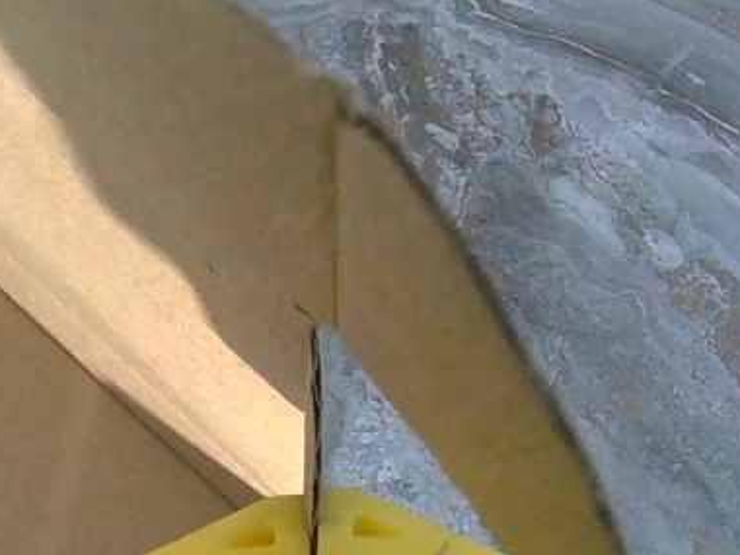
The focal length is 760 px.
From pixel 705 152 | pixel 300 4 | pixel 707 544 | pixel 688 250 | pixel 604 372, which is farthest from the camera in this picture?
pixel 300 4

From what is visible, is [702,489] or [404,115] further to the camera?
[404,115]

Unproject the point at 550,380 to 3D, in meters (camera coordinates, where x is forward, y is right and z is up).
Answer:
(0.265, 0.060, -0.035)

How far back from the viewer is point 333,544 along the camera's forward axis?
0.078m

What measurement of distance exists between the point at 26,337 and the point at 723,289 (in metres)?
0.248

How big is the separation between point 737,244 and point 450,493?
5.78 inches

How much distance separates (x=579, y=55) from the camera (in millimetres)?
334

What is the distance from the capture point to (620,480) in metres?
0.253

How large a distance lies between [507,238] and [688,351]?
7.3 cm

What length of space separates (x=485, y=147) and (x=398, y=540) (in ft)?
0.808

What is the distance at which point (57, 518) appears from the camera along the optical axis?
224mm

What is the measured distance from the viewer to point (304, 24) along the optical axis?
33.2cm

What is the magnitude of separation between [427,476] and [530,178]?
125mm

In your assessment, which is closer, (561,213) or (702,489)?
(702,489)

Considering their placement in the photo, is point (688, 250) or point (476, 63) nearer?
point (688, 250)

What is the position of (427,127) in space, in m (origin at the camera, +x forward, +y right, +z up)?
(0.311, 0.023, 0.061)

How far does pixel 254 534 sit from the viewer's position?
0.269ft

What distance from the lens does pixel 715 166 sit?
12.30 inches

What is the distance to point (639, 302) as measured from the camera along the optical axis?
0.283 meters

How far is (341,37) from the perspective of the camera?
1.082 feet

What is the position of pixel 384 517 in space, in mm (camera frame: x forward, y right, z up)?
(85, 1, -26)

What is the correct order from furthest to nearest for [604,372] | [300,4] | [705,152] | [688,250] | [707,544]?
1. [300,4]
2. [705,152]
3. [688,250]
4. [604,372]
5. [707,544]

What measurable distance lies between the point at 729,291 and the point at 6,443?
0.255 metres
